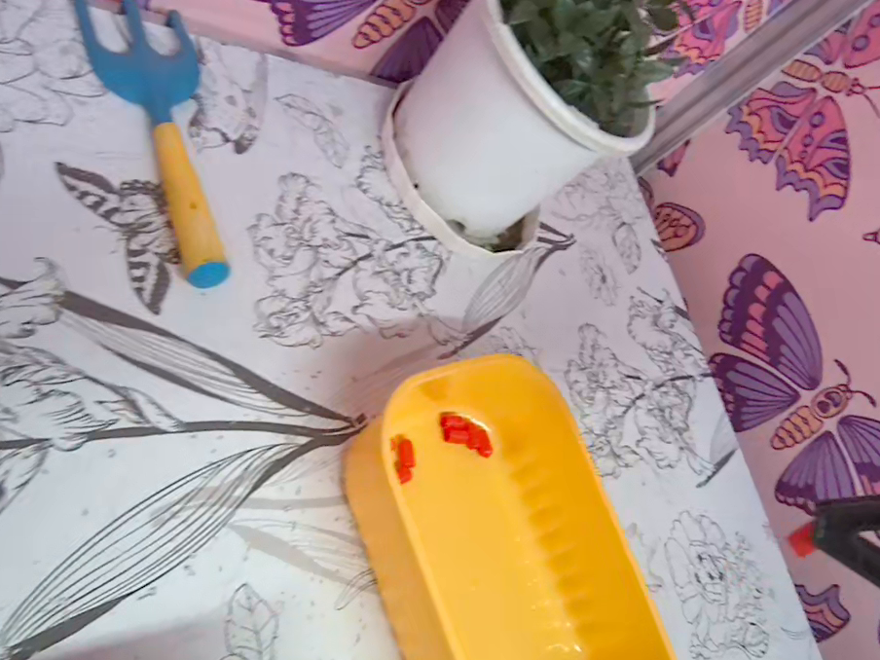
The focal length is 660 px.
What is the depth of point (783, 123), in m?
0.697
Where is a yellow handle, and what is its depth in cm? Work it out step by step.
Pixel: (202, 252)
Opposite edges: (169, 123), (210, 286)
Apparent size = √((210 − 169)² + (286 − 123)²) = 168 px
Actual size ≈ 10.5 cm
Depth = focal length × actual size ÷ apparent size = 660 × 10.5 ÷ 168 = 41.2 cm
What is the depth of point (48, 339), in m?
0.336
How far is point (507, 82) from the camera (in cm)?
42.6
